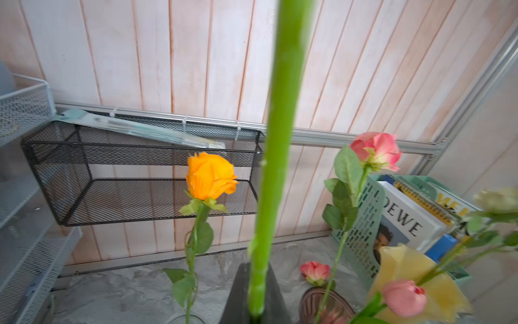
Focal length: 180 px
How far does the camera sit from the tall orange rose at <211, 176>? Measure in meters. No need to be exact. 0.22 m.
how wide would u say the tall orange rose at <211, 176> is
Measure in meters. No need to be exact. 0.06 m.
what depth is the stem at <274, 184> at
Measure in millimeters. 57 mm.
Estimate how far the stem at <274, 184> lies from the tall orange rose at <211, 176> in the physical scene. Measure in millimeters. 174 mm.
